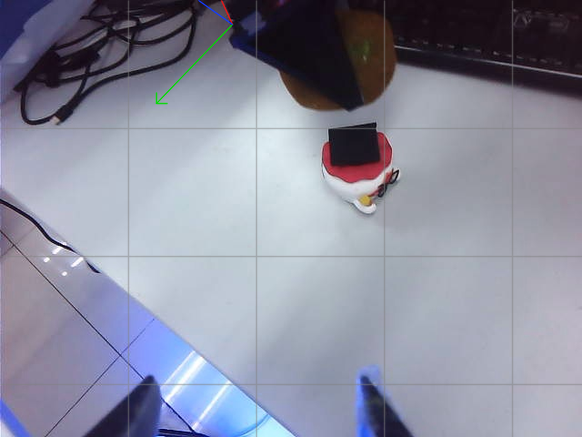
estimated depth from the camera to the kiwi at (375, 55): 24 centimetres.
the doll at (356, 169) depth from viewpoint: 30 centimetres.
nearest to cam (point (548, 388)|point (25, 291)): Point (548, 388).
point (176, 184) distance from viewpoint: 38 centimetres.
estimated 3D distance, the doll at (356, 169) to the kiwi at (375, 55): 8 centimetres.
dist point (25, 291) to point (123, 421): 159 centimetres.
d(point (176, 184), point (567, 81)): 35 centimetres.
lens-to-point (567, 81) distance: 34 centimetres.
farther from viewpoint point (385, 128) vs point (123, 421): Point (385, 128).
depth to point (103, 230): 37 centimetres.
